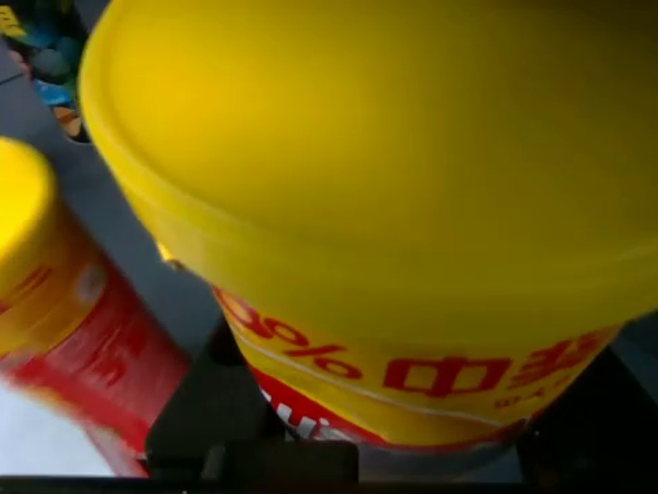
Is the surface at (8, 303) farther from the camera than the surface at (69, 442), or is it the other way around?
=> surface at (69, 442)
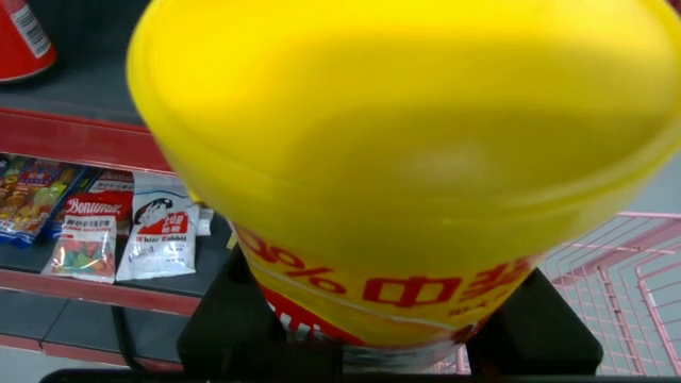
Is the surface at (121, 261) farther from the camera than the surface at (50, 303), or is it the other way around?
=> surface at (50, 303)
